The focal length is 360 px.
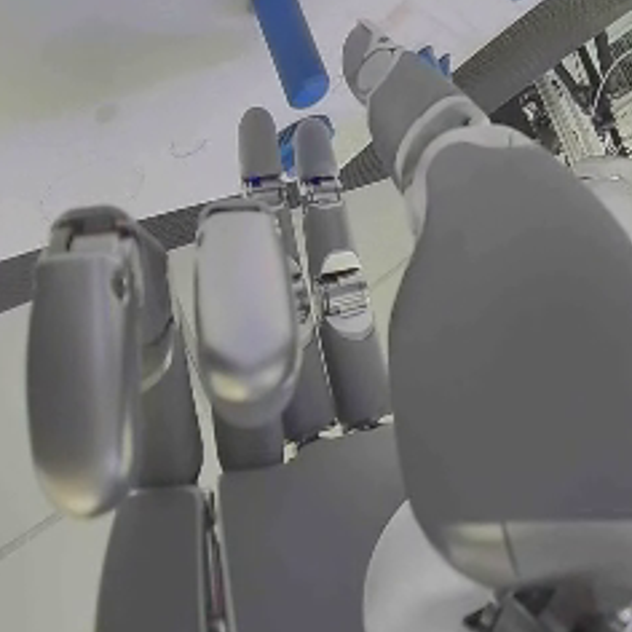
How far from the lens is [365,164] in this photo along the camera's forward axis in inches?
19.93

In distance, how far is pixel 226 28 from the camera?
0.436ft

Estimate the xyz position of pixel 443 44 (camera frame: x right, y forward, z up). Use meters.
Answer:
(0.091, 0.226, 0.163)

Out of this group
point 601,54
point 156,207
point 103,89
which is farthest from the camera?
point 601,54

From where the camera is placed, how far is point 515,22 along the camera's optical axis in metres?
0.256

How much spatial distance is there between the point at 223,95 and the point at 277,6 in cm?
8.0

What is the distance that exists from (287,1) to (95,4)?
6.8 cm

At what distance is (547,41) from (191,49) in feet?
1.473

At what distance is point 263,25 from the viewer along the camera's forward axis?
11.4 cm

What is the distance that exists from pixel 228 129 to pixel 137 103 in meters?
0.078

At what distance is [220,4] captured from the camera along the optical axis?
11.9cm

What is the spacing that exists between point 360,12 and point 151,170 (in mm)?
149

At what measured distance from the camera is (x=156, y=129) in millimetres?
179

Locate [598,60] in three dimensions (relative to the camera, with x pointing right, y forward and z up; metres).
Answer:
(0.585, 0.512, 0.414)

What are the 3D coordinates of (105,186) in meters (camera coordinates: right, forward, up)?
(-0.133, 0.203, 0.056)

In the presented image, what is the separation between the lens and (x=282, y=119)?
237 mm

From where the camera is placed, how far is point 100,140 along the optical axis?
16.0cm

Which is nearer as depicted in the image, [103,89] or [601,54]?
[103,89]

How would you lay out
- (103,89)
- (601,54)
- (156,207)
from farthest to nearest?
1. (601,54)
2. (156,207)
3. (103,89)

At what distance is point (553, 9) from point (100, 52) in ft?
1.293

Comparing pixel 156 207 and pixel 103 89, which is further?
pixel 156 207

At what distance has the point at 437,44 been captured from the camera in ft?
0.728
